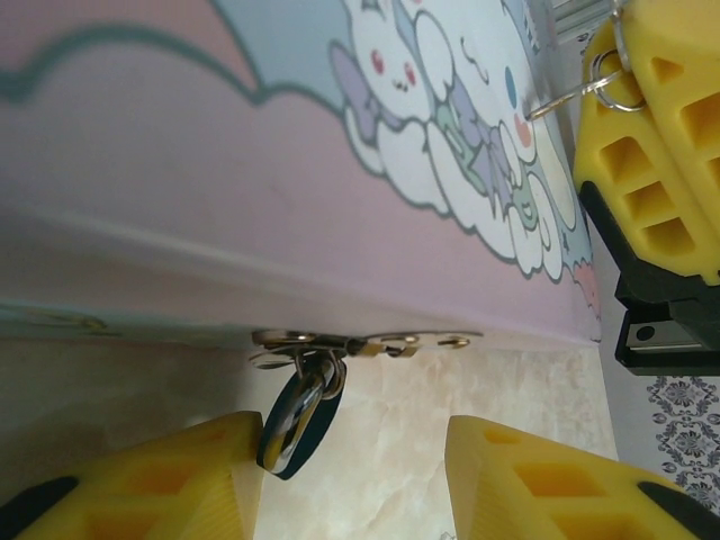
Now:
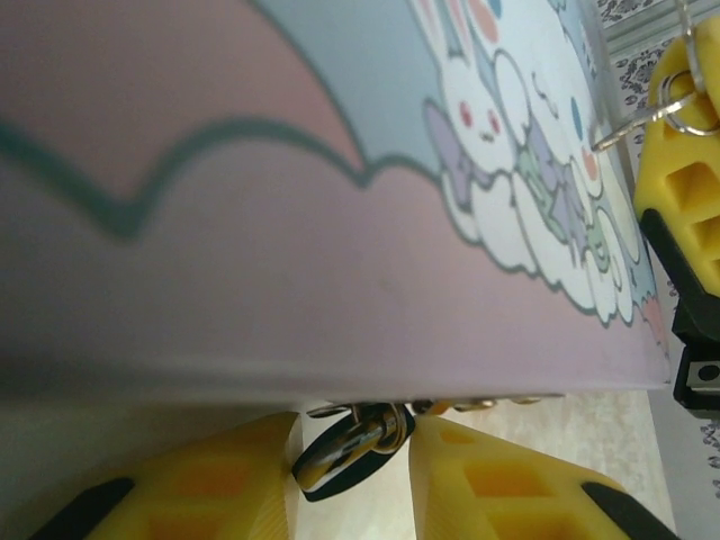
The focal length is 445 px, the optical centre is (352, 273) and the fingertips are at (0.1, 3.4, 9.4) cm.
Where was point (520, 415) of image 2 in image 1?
[474, 376]
